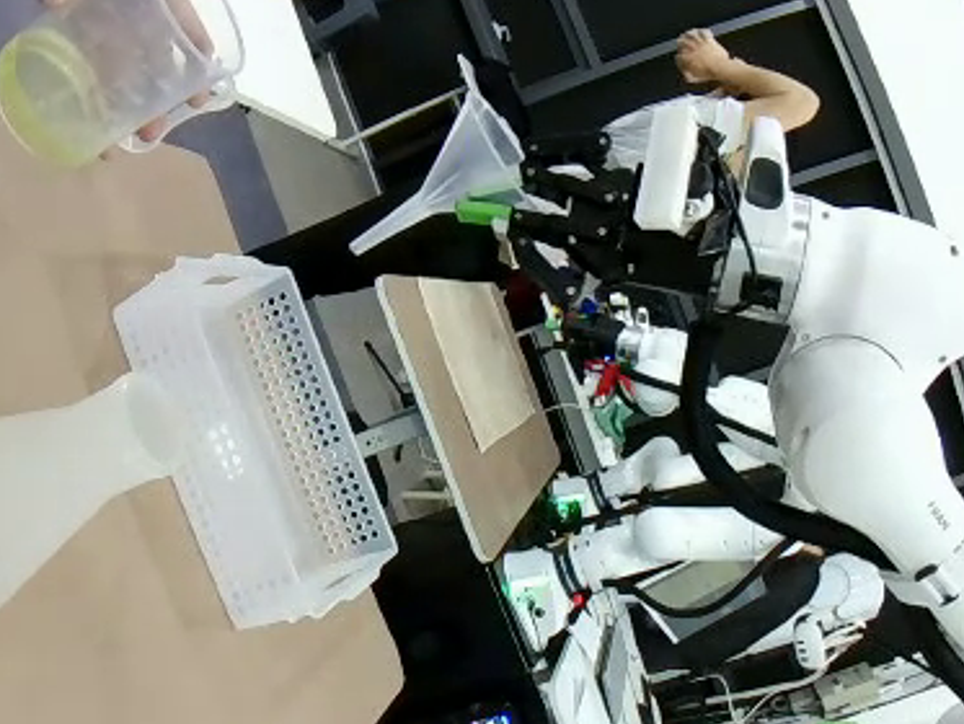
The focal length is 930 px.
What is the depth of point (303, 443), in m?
0.87
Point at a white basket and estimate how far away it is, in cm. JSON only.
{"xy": [275, 484], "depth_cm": 83.0}
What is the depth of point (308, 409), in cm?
86.1
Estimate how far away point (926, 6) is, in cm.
370.1
